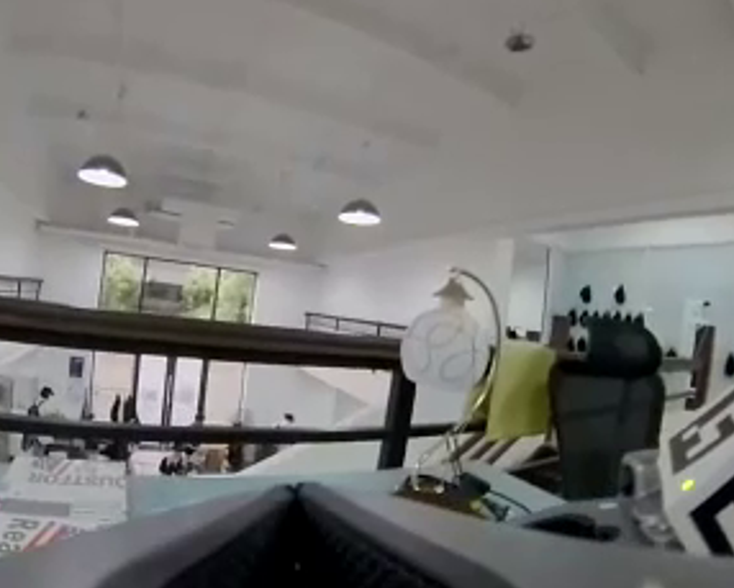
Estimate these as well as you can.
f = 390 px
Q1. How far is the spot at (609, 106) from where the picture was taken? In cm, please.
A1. roughly 350.5 cm

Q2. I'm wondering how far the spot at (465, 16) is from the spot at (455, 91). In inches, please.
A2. roughly 39.1 in

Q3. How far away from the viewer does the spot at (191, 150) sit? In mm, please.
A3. roughly 4637 mm

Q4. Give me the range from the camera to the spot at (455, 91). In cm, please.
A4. roughly 383.0 cm

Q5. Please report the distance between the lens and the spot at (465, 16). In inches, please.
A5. roughly 112.5 in

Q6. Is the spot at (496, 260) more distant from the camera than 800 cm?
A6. no

